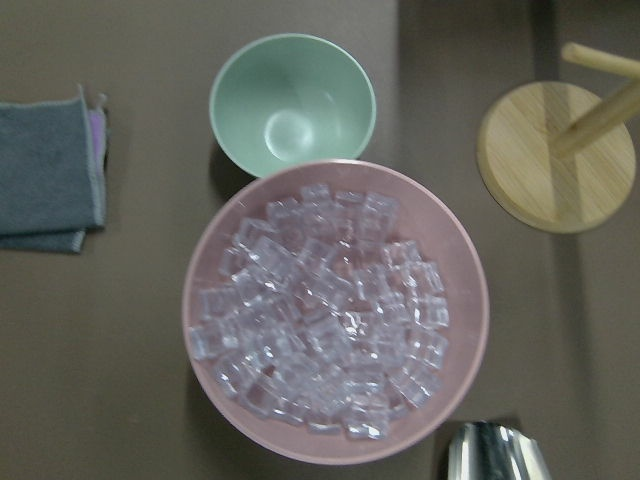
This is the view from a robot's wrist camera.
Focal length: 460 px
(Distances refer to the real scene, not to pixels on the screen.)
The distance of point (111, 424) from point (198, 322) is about 139 mm.
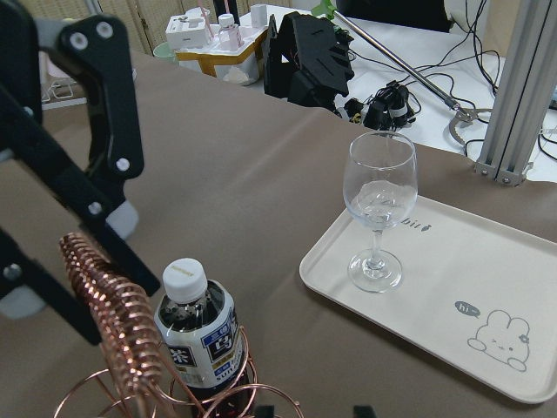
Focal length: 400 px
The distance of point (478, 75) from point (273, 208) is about 764 mm.
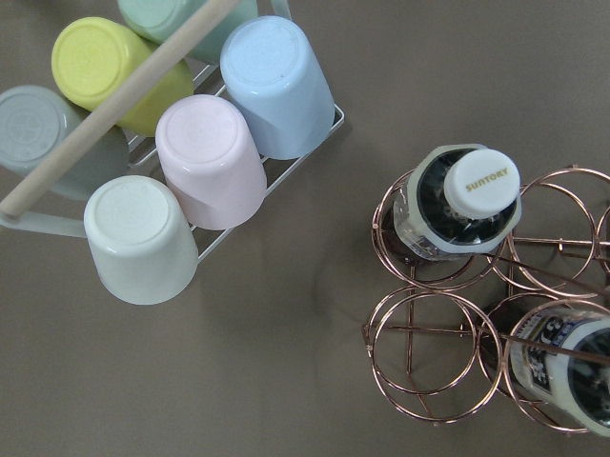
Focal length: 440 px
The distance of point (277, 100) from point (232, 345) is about 245 mm.
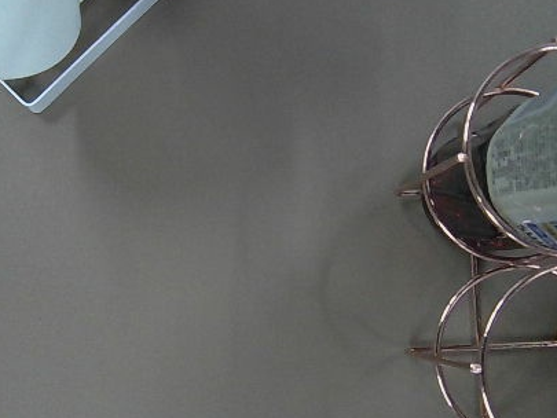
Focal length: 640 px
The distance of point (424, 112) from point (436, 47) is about 40 mm.
